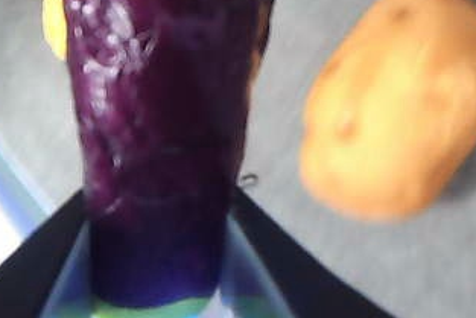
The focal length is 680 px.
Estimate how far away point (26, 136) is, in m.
0.417
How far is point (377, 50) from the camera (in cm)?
25.6
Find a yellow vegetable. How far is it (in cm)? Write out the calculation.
Position in the image: (400, 104)
Opposite edges: (332, 207), (470, 0)
Size in the image = √((470 − 332)² + (207 − 0)²) = 249 px
Actual size ≈ 9.4 cm
Distance = focal length × actual size / size in the image = 680 × 9.4 / 249 = 25.7 cm
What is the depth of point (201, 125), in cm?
10.2
